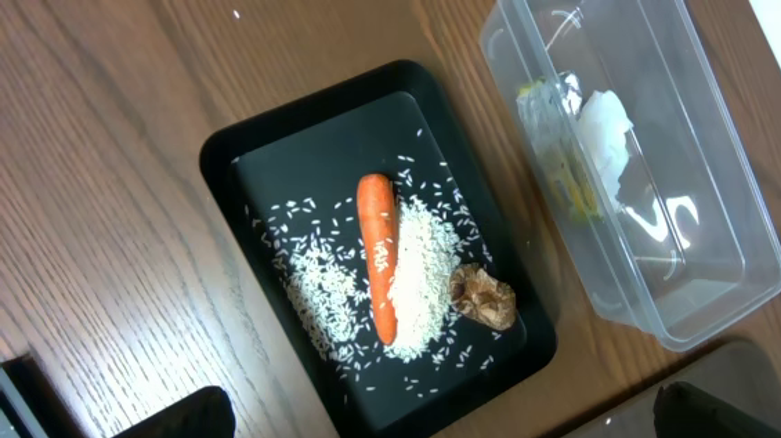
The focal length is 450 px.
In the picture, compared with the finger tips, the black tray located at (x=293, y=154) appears higher.
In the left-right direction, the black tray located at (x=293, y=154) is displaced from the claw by 0.12 m left.
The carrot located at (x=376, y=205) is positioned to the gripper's left.
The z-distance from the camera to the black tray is 0.36 m.
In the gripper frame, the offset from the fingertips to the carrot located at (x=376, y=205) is 0.05 m left, 0.05 m down and 0.26 m forward.
